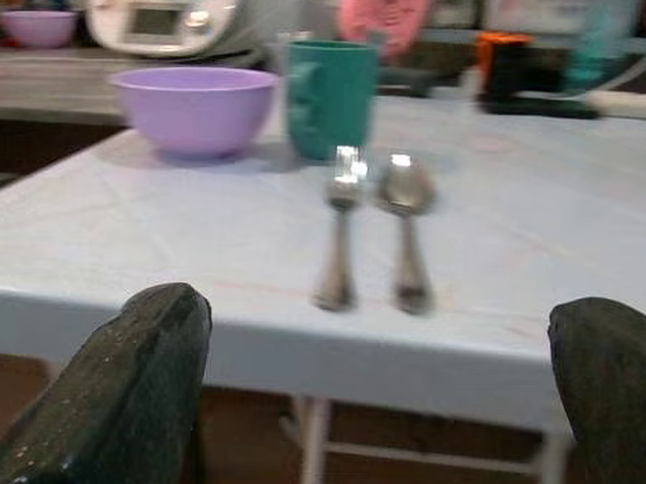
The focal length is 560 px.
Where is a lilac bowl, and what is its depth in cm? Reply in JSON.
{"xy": [220, 122], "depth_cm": 43.8}
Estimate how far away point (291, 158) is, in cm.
47.9
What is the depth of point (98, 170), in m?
0.44
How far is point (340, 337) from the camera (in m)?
0.25
